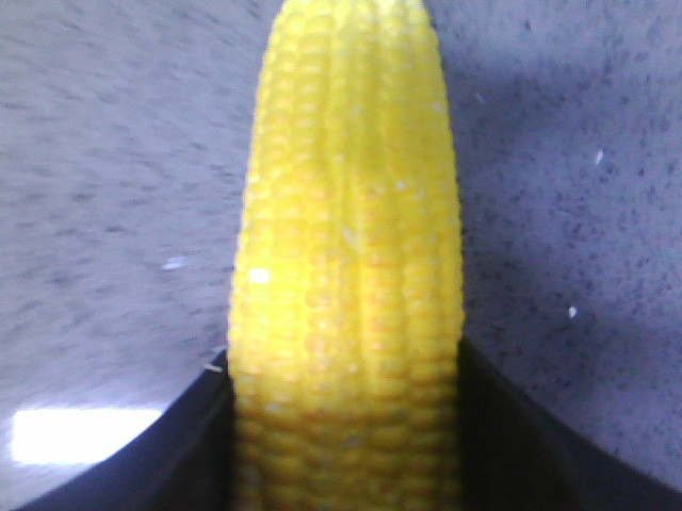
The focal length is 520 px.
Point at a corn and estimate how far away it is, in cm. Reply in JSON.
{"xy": [346, 314], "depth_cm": 8.9}
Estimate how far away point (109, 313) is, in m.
0.169
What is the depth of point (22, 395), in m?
0.167
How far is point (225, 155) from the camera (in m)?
0.173
